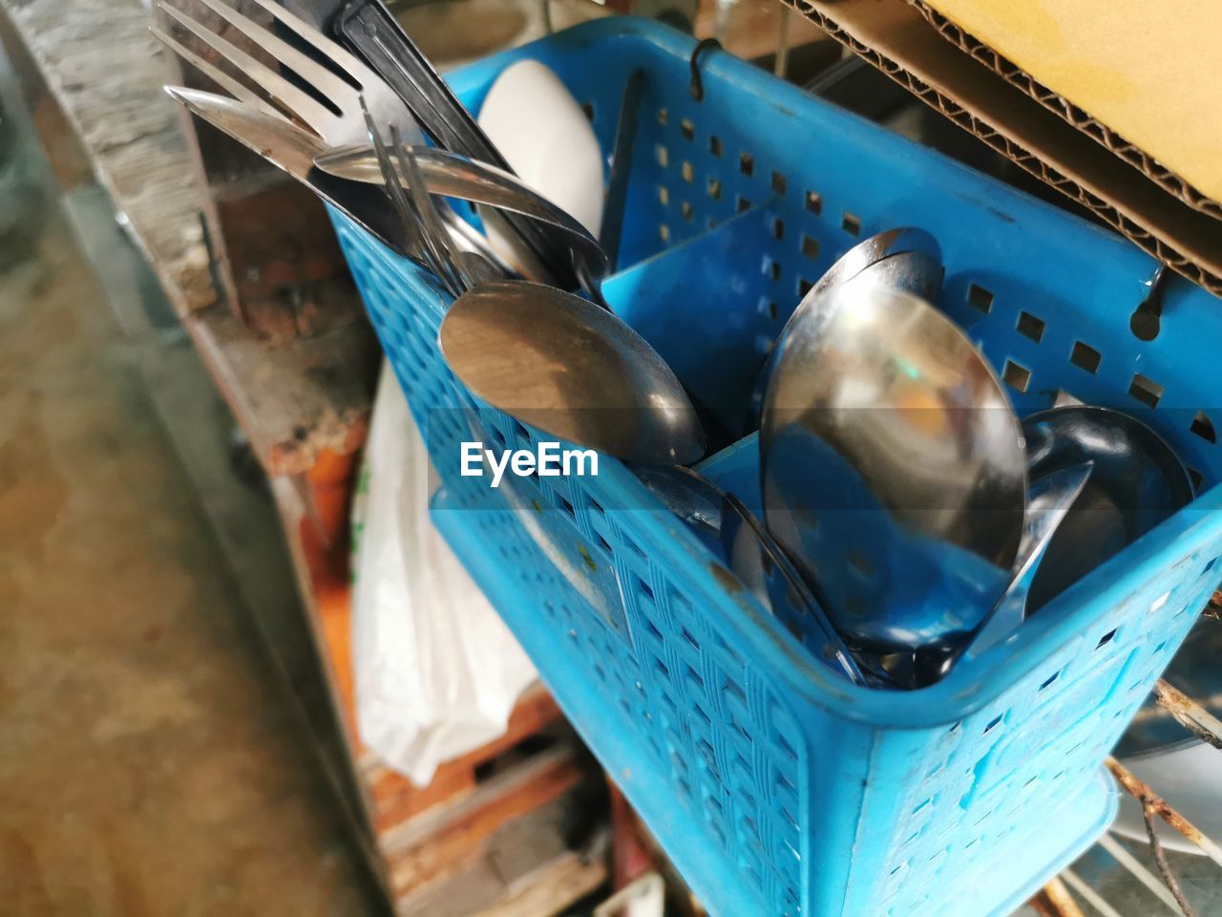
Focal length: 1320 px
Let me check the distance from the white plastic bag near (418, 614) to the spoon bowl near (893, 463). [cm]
27.5 cm.

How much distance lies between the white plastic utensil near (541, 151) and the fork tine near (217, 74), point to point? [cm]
9.4 cm.

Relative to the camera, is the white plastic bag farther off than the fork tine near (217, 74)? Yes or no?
Yes.

